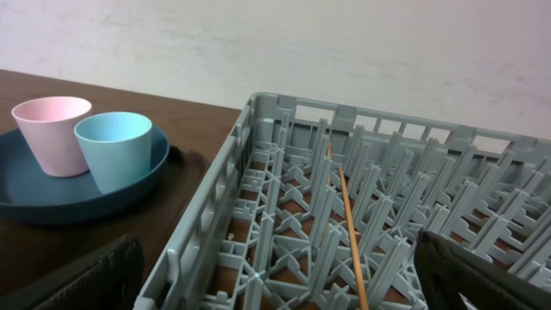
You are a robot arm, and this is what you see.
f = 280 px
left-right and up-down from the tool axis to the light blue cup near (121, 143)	Left: 154 mm; down: 36 mm
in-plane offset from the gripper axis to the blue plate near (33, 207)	Left: 213 mm; down: 73 mm
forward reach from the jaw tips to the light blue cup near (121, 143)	187 mm
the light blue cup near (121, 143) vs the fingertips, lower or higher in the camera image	Higher
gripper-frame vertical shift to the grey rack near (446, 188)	Down: 155 mm
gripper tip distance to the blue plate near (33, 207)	260 mm
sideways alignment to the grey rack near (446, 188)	Right: 266 mm
